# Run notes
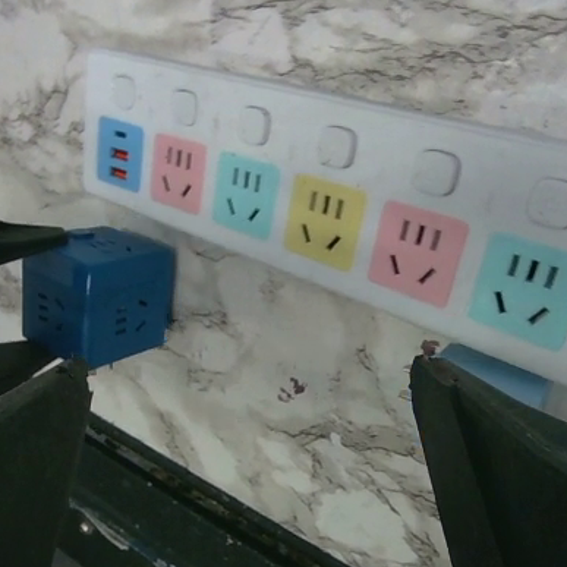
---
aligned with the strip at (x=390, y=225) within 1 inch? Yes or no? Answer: No.
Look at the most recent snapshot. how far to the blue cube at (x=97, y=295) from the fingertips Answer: Roughly 6.6 inches.
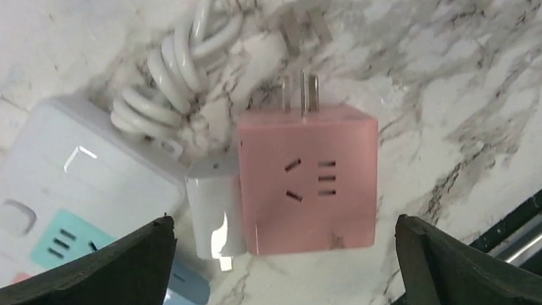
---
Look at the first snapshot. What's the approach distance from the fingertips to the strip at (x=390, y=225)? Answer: Roughly 3.2 inches.
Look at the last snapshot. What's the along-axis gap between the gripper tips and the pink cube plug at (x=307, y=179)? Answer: Roughly 0.9 inches.
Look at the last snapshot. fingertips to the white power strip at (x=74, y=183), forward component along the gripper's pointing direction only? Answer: Roughly 1.4 inches.
